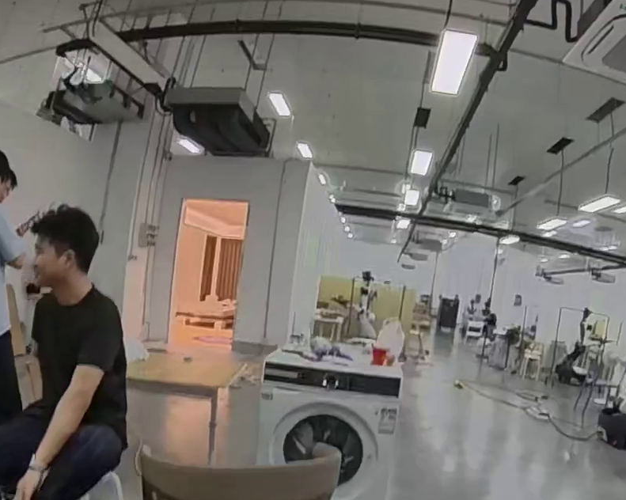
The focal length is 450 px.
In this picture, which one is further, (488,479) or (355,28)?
(355,28)

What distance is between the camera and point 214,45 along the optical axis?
7223mm

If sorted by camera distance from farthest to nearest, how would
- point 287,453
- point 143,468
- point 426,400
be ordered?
point 426,400, point 287,453, point 143,468

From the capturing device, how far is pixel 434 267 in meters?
7.65

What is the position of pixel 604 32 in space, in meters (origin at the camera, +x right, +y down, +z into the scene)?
(1.900, -1.700, 2.566)

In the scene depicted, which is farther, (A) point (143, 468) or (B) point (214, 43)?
(B) point (214, 43)

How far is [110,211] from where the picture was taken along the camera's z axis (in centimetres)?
651.5

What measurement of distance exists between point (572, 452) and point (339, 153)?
667.5 cm

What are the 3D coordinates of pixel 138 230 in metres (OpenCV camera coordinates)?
(-2.643, -0.397, 6.648)

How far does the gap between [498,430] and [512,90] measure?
5845mm

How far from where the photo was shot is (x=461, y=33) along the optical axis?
3.44m

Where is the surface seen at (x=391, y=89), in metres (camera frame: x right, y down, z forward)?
(1.325, -3.033, 8.083)

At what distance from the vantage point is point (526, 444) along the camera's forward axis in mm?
3537

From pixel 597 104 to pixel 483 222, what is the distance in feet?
10.07

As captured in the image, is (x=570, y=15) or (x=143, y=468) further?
(x=570, y=15)

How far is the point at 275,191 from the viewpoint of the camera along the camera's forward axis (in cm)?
697.7

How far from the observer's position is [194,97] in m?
5.72

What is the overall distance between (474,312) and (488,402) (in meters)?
2.41

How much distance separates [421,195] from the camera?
8074 mm

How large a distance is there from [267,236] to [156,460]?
597.9 centimetres

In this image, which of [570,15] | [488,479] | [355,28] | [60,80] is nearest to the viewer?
[488,479]

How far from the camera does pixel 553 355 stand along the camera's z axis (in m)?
6.59

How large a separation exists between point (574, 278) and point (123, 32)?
7677mm
